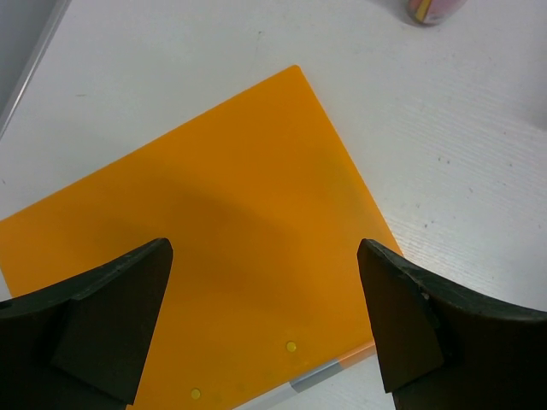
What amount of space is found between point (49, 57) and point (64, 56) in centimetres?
1.5

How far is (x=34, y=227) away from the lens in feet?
0.96

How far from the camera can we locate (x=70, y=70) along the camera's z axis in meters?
0.31

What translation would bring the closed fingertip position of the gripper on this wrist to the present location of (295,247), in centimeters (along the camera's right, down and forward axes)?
(2.2, 1.4, 12.2)

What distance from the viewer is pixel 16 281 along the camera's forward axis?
290 mm

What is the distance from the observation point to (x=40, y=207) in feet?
0.96

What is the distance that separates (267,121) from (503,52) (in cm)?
21.5

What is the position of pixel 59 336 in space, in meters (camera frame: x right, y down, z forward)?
(-0.049, 0.029, 0.075)

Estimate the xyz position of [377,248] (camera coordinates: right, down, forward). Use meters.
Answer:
(0.039, 0.015, 0.127)

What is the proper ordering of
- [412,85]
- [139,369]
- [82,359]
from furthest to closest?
[412,85] → [139,369] → [82,359]

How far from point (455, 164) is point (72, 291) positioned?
29.1 cm

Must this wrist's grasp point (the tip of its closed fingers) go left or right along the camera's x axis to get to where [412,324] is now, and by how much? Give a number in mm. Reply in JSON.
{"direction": "right", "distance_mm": 43}

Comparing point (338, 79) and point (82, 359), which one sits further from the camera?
point (338, 79)

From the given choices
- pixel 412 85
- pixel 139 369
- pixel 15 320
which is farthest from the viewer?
pixel 412 85

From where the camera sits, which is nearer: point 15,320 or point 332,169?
point 15,320

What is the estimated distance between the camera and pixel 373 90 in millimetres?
291

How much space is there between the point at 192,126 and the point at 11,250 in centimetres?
19.5

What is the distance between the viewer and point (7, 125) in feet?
1.01

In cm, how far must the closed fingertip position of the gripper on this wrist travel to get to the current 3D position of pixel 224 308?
14.3

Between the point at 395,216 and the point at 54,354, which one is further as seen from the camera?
the point at 395,216

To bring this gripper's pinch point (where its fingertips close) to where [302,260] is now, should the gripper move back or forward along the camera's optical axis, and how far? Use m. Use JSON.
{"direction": "forward", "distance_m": 0.120}

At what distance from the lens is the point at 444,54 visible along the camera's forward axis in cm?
29.0

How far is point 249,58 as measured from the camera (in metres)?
0.30

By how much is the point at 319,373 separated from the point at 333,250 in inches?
3.84

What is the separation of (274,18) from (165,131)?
143mm

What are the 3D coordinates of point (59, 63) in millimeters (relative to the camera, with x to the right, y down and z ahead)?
(-203, -137, 309)

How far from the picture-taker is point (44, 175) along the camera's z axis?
30.2cm
